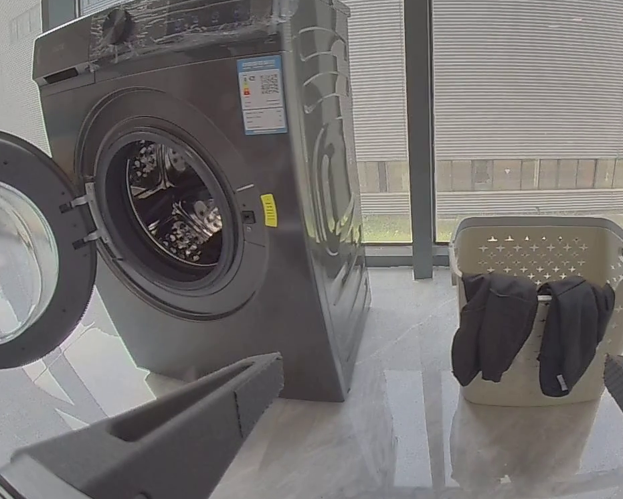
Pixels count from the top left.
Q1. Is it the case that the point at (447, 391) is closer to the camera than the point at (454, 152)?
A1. yes

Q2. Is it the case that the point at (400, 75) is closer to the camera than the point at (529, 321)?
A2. no

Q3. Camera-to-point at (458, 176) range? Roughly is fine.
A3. about 107 centimetres

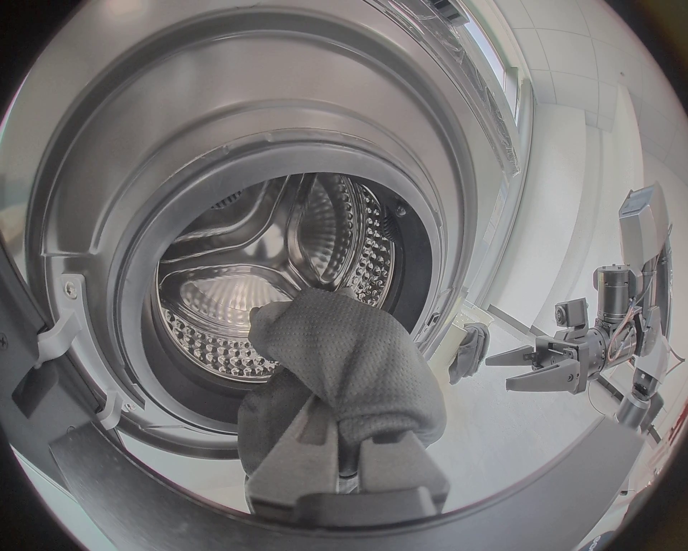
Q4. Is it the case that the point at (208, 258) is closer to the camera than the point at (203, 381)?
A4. no

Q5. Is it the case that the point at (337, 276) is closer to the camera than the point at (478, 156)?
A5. no

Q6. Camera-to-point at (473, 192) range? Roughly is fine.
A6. about 18 centimetres

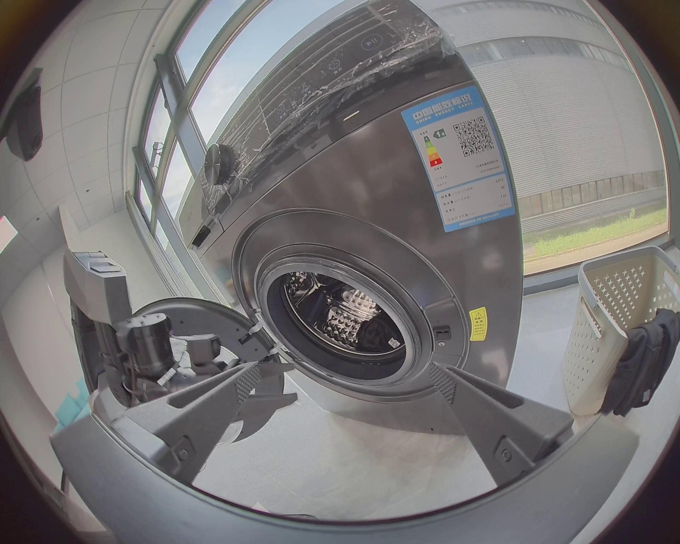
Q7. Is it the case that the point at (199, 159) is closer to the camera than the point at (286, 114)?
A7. no

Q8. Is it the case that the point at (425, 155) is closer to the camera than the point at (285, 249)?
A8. yes

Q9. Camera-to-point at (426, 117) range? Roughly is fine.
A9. about 11 centimetres

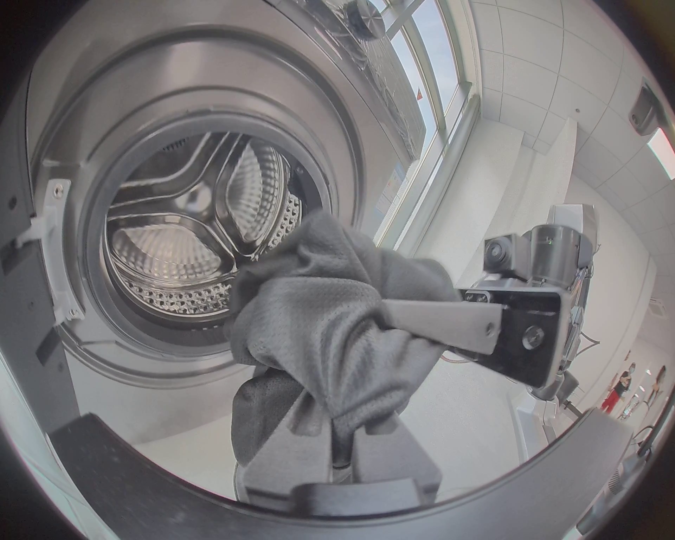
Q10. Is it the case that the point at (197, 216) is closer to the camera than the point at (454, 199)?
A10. yes

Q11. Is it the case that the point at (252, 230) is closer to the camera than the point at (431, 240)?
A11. yes

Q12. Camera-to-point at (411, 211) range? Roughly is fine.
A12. about 189 centimetres

